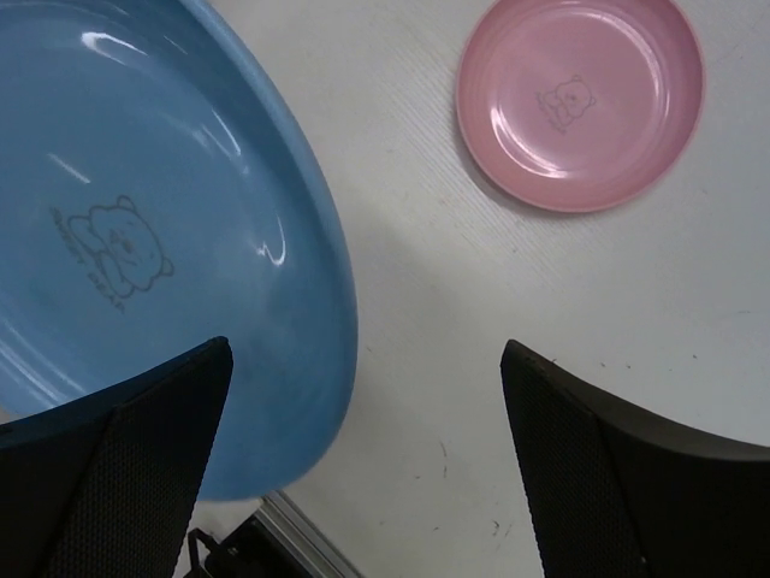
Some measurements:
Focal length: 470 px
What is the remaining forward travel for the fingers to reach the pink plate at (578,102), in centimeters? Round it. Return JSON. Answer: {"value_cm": 30}
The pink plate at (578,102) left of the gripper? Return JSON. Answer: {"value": false}
